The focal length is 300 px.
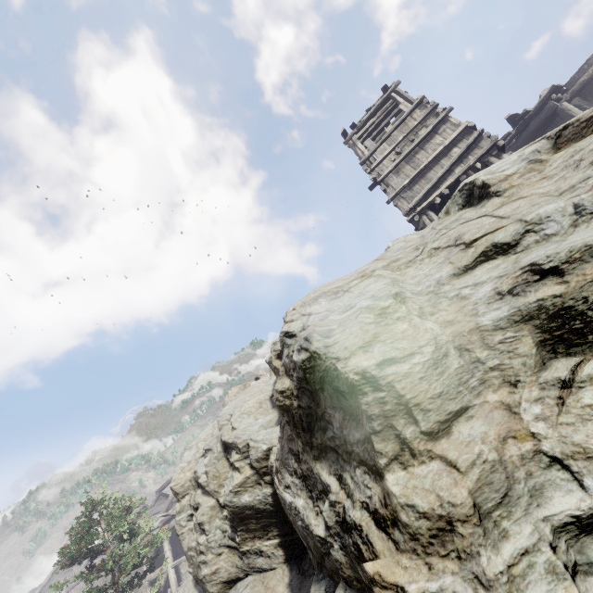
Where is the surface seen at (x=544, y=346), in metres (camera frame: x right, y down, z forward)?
(1.90, 0.38, 2.27)

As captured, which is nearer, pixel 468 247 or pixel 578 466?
pixel 578 466

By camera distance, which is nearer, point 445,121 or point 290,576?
point 290,576

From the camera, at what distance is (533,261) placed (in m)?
2.33

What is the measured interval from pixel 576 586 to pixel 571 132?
14.1ft

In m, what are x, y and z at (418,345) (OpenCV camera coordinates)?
(0.98, 0.39, 2.38)

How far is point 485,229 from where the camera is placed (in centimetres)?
312

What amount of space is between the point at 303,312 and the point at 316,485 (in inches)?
75.1

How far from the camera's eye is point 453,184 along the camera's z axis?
11.1 meters

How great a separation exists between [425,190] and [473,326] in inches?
415

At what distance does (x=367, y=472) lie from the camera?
230 centimetres

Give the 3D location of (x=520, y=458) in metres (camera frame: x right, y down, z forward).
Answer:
(1.44, 1.04, 1.91)

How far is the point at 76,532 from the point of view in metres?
12.9

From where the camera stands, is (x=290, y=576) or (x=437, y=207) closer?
(x=290, y=576)

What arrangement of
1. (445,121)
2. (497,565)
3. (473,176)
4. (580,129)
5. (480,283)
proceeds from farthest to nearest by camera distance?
(445,121) → (473,176) → (580,129) → (480,283) → (497,565)

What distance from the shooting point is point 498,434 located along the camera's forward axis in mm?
2059

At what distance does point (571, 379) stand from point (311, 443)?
7.82 feet

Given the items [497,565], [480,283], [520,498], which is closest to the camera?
[497,565]

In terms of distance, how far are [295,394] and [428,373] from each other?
158 cm

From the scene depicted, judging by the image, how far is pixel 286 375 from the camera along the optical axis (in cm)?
359

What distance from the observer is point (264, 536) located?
234 inches

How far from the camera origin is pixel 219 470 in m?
7.06

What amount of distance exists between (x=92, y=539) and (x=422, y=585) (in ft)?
54.9
